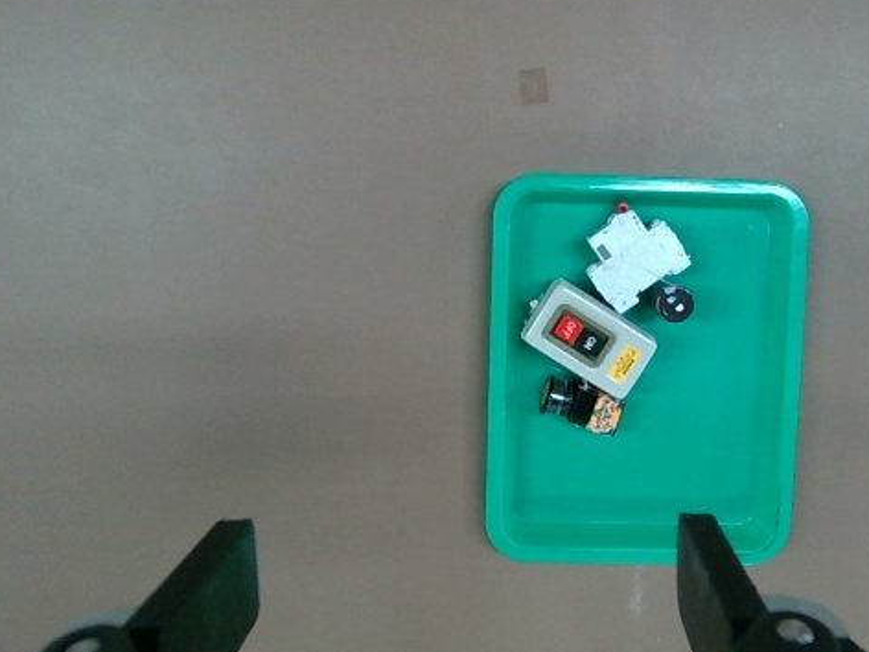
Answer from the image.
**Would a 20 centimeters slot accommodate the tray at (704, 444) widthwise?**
No

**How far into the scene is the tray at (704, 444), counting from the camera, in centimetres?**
63.1

